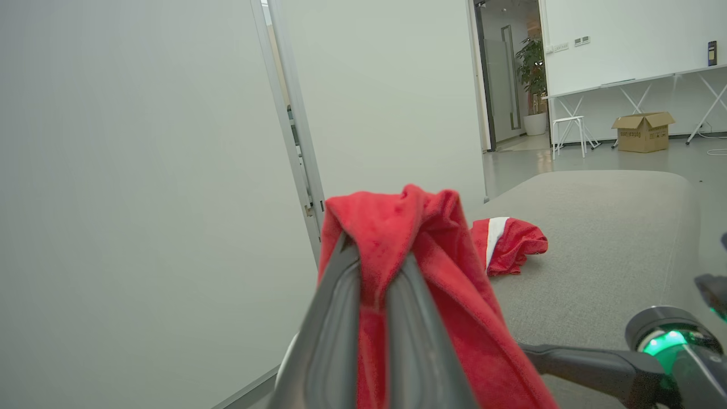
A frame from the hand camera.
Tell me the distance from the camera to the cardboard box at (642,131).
It's 2.6 m away.

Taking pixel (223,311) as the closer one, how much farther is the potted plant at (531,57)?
I'd say 3.6 m.

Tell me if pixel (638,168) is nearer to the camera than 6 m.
Yes

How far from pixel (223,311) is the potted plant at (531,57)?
Looks like 5.4 m.

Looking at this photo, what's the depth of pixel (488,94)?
About 4.1 m from the camera.

